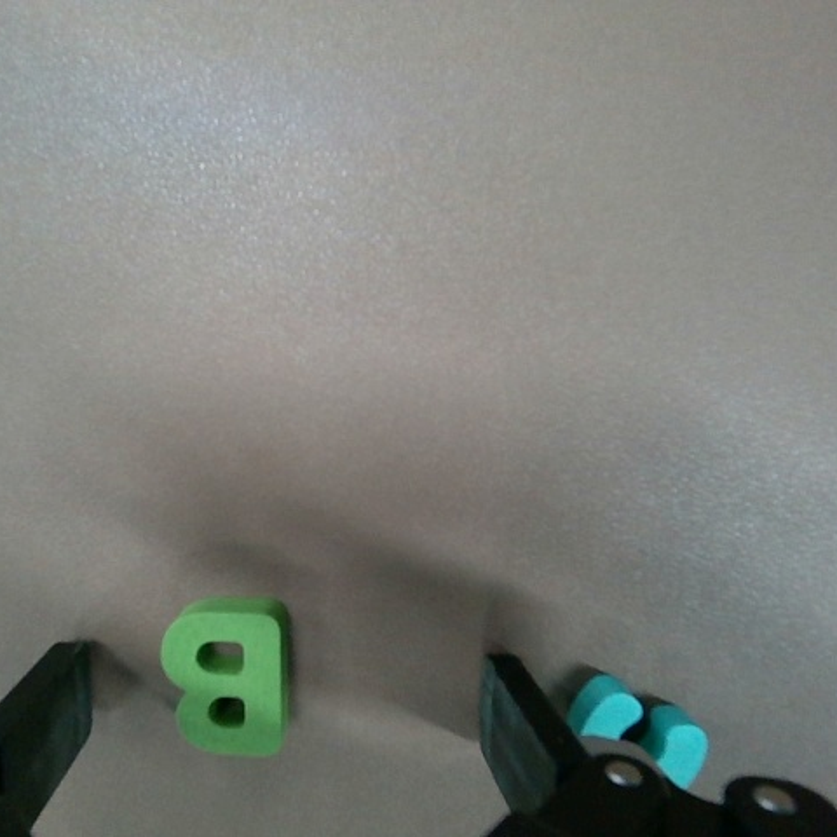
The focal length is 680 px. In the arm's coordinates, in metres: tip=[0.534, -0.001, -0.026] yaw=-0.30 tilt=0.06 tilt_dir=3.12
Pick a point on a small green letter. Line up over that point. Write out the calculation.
Small green letter: pixel (224, 653)
Going straight down, the gripper lands at: (289, 681)
Gap right in the image ~ -0.011 m
Gap up in the image ~ 0.018 m
Image right, in the arm's axes = (cos(yaw), sin(yaw)) = (cos(-0.30), sin(-0.30)) = (0.955, -0.296)
Image up, in the arm's axes = (-sin(yaw), cos(yaw)) = (0.296, 0.955)
Move = gap right * image right + gap up * image up = -0.011 * (0.955, -0.296) + 0.018 * (0.296, 0.955) = (-0.005, 0.020) m
Goal = tip + move = (0.534, -0.001) + (-0.005, 0.020) = (0.529, 0.019) m
Distance to move = sqrt((-0.005)**2 + 0.020**2) = 0.021 m
Lined up before the move (within 0.02 m)? 0.021 >= 0.02, so no
